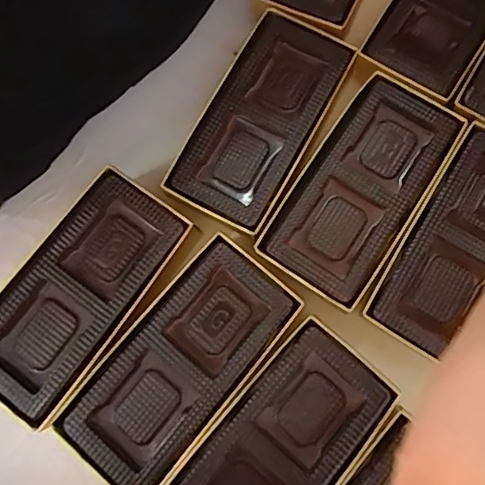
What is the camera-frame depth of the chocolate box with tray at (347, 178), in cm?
27.1
